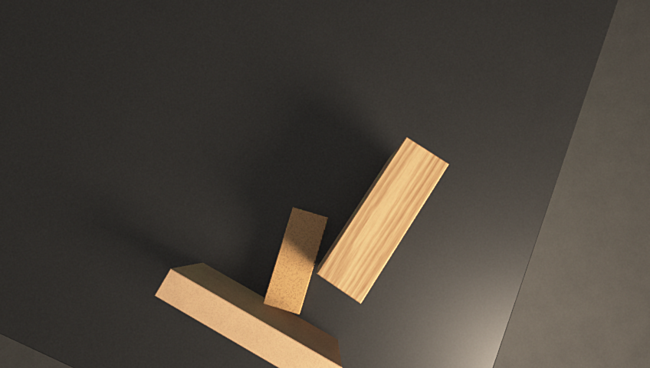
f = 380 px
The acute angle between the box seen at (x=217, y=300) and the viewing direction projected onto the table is 64 degrees.
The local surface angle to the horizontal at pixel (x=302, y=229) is 0 degrees.
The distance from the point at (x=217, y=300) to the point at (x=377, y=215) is 17 cm.
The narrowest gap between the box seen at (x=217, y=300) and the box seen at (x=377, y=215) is 6 cm.
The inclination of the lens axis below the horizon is 82 degrees.
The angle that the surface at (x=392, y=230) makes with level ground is 0 degrees.
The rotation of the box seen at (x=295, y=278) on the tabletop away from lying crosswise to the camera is 73 degrees.
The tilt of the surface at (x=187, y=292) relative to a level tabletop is 0 degrees.
